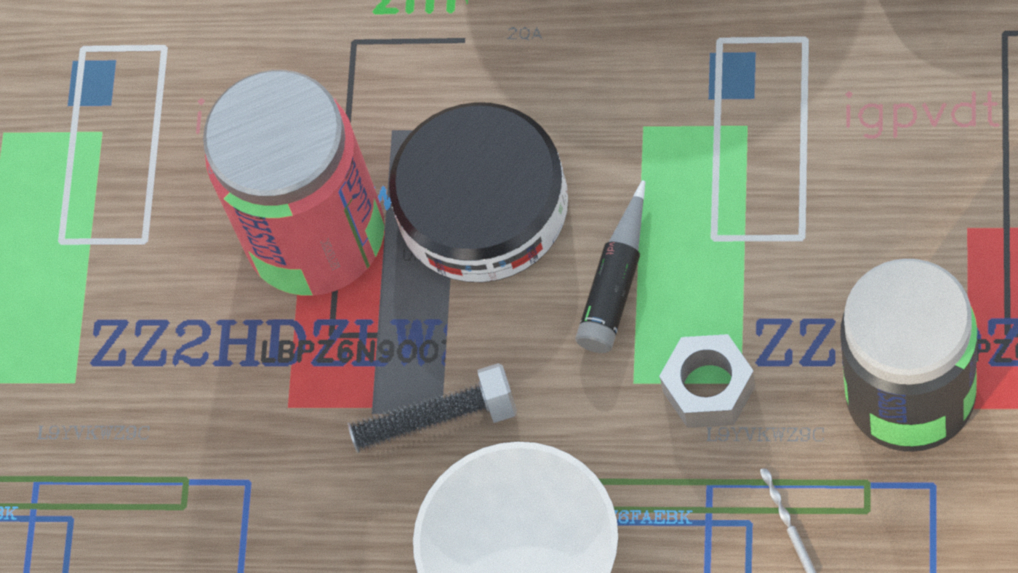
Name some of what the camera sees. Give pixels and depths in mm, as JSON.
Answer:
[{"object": "can", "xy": [478, 192], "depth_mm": 1621}, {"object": "jar", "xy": [909, 355], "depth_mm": 1492}]

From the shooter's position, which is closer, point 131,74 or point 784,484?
point 784,484

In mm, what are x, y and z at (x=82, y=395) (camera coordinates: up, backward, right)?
(-54, -1643, -209)

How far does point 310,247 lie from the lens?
1.593 metres

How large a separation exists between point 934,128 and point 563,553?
282mm

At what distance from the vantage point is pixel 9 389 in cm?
164.9

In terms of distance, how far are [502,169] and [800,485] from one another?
0.692 ft

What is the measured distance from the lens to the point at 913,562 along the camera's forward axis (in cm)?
155.6

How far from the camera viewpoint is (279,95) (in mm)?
1562

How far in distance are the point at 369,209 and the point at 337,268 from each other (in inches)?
1.34

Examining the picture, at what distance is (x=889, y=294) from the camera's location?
150.5 centimetres

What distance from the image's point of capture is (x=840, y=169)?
164.1 cm

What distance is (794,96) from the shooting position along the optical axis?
1660mm

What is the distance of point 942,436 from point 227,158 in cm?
35.7

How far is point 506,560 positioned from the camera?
5.174ft

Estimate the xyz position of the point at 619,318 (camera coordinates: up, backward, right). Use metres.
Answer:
(-0.015, -1.611, 0.053)

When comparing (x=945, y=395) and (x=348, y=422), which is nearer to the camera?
(x=945, y=395)
